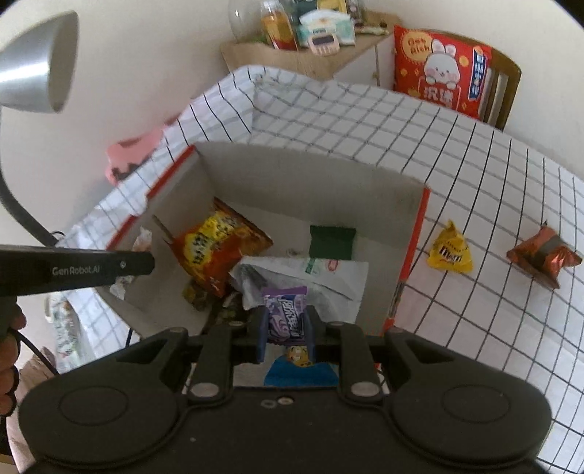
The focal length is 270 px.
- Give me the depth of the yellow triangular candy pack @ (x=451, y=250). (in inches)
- 9.9 in
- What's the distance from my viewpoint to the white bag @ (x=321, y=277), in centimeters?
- 23.4 cm
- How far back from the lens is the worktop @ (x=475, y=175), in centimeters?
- 32.4 cm
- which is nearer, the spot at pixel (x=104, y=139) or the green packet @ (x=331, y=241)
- The green packet @ (x=331, y=241)
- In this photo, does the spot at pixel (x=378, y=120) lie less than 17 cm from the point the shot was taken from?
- No
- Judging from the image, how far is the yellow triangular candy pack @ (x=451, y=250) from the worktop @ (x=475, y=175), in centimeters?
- 16.8 cm
